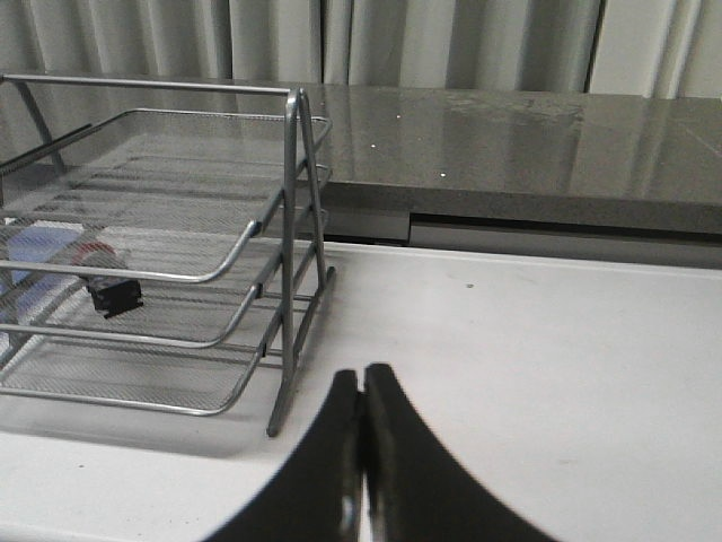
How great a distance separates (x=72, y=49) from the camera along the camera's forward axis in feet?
4.231

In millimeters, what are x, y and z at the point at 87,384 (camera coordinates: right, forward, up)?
(-252, 524, -118)

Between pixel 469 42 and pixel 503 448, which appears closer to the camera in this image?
pixel 503 448

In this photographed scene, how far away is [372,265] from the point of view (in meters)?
0.726

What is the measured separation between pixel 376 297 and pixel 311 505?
1.963ft

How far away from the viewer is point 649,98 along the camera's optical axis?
120.6 cm

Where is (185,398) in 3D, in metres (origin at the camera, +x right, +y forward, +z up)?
(-0.156, 0.508, -0.127)

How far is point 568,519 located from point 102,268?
387mm

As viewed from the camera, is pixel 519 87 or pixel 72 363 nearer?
pixel 72 363

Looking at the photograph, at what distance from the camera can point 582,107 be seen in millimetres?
1118

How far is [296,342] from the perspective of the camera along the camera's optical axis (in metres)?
0.553

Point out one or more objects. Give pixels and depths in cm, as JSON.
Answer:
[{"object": "rack", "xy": [170, 271], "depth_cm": 40.1}]

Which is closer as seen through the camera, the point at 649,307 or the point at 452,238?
the point at 649,307

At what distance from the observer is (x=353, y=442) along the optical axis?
0.274 ft

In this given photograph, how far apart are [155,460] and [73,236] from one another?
0.196m

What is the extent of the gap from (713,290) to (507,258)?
24.7 cm

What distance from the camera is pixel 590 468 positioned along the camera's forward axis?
1.481ft

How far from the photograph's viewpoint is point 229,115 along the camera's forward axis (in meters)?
0.681
